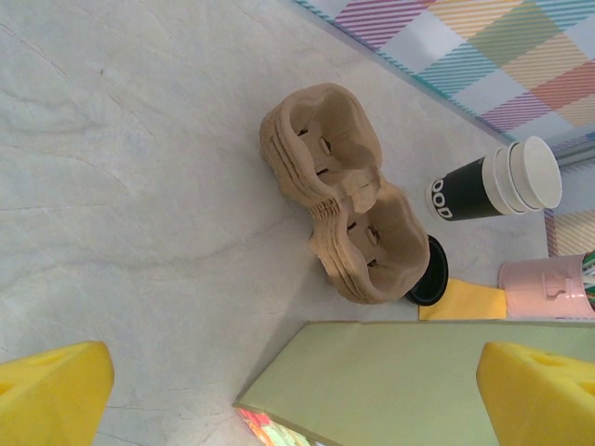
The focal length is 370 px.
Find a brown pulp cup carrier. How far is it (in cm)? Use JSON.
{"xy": [319, 139], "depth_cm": 38.3}
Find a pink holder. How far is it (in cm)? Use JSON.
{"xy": [544, 288], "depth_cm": 52.5}
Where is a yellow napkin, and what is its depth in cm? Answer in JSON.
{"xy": [466, 301], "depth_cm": 52.2}
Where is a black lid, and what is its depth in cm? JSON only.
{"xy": [429, 290], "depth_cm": 46.1}
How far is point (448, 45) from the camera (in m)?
0.539
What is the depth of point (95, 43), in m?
0.318
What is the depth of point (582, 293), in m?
0.489
